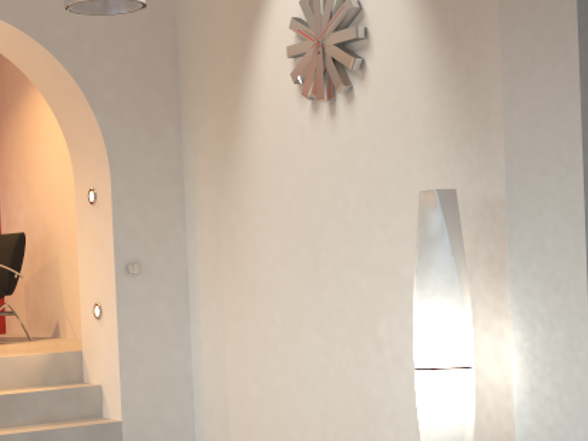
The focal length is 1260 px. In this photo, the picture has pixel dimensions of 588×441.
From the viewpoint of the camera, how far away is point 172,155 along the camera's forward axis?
25.1 ft

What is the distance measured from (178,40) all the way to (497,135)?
2.78m

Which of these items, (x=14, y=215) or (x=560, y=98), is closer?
(x=560, y=98)

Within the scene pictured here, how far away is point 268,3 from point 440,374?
261cm

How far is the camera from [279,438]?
22.7 ft

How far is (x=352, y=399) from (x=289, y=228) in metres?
1.00

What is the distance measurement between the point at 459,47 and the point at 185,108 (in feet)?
7.83

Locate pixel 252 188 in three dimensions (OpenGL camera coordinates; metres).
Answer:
(-0.23, 0.18, -7.07)

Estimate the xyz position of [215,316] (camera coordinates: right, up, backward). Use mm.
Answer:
(-461, -566, -7425)

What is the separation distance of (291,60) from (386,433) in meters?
2.02

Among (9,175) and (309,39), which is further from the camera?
(9,175)

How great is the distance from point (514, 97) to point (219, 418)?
3.09 m

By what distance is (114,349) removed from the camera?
24.3 feet

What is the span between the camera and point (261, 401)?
23.1 ft

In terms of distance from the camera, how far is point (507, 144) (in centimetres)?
519

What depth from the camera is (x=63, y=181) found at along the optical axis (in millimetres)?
9123

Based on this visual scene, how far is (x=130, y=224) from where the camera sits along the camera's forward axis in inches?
294

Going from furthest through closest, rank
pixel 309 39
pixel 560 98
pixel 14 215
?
pixel 14 215 → pixel 309 39 → pixel 560 98

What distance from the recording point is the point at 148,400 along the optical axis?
748 centimetres

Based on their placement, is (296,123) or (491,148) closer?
(491,148)

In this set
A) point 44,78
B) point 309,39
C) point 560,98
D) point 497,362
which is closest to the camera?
point 560,98

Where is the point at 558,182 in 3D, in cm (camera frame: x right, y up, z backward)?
(100, 14, -497)

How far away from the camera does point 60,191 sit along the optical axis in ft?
30.1
